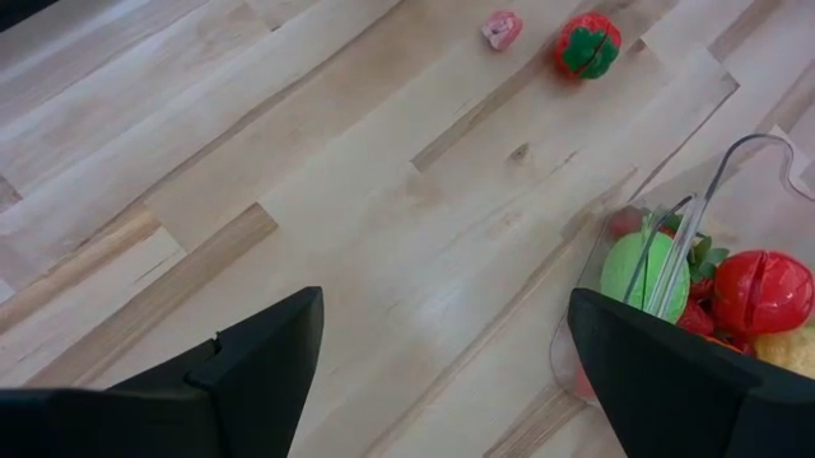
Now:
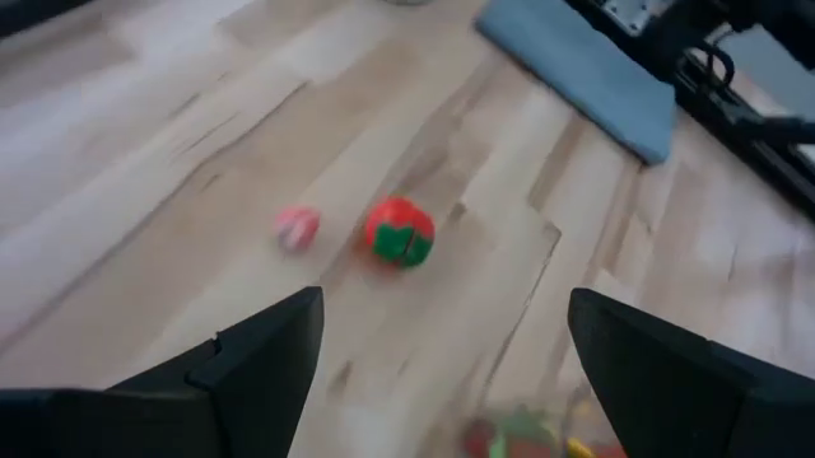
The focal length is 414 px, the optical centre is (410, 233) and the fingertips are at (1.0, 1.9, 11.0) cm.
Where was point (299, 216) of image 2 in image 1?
[507, 17]
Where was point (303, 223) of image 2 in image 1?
[510, 22]
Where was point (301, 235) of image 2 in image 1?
[506, 34]
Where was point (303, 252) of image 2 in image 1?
[504, 51]
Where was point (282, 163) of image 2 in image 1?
out of view
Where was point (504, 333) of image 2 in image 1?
[661, 157]
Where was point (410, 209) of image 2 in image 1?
[605, 20]
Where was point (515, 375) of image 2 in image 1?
[664, 190]
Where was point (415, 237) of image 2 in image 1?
[605, 43]
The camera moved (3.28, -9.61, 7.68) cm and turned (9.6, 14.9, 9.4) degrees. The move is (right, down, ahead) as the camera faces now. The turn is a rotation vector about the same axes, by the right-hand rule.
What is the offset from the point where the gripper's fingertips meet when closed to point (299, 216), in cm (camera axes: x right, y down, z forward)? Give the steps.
In image 1: (507, 17)
Lens distortion: small
With the camera's turn undone = (507, 17) rotated by (-9.6, -14.9, -9.4) degrees = (367, 98)
Shift in y = 98 − 216 = -118 px
Pixels from centre = 98 − 233 = -135 px
Depth = (focal length × move down − pixels from centre × move ahead) ÷ shift = (414 × (-9.61) − (-135) × 7.68) ÷ (-118) = (-3978.54 − (-1036.8)) ÷ (-118) = -2941.74 ÷ (-118) = 24.9 cm
Right of the camera = (x − centre x) × depth ÷ focal length = (299 − 410) × 24.9 ÷ 414 = -6.7 cm
Down from the camera = (y − centre y) × depth ÷ focal length = (216 − 233) × 24.9 ÷ 414 = -1.0 cm
Offset = (right, down, depth) − fingertips = (-6.7, -1.0, 24.9) − (1.0, 1.9, 11.0) = (-7.7, -2.9, 13.9) cm
Between the fingers? no
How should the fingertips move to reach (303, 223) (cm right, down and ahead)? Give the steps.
In image 1: (510, 22)
Lens distortion: small
With the camera's turn undone = (510, 22) rotated by (-9.6, -14.9, -9.4) degrees = (371, 102)
Shift in y = 102 − 223 = -121 px
Pixels from centre = 102 − 233 = -131 px
Depth = (focal length × move down − pixels from centre × move ahead) ÷ shift = (414 × (-9.61) − (-131) × 7.68) ÷ (-121) = (-3978.54 − (-1006.08)) ÷ (-121) = -2972.46 ÷ (-121) = 24.6 cm
Right of the camera = (x − centre x) × depth ÷ focal length = (303 − 410) × 24.6 ÷ 414 = -6.4 cm
Down from the camera = (y − centre y) × depth ÷ focal length = (223 − 233) × 24.6 ÷ 414 = -0.6 cm
Offset = (right, down, depth) − fingertips = (-6.4, -0.6, 24.6) − (1.0, 1.9, 11.0) = (-7.4, -2.5, 13.6) cm
Between the fingers? no
